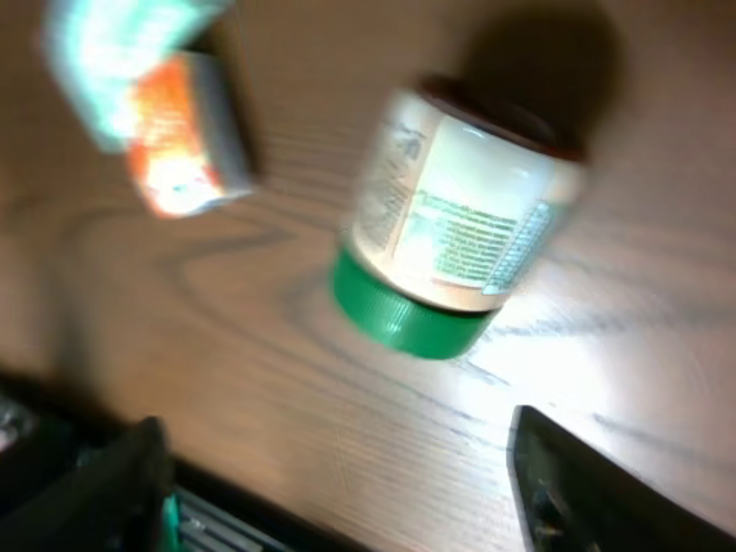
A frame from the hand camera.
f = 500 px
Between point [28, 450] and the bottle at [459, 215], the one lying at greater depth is point [28, 450].
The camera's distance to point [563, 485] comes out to 8 cm.
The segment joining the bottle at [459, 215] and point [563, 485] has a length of 9 cm.
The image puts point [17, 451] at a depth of 41 cm.
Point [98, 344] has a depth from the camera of 38 cm.
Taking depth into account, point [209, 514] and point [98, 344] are 16 cm apart.
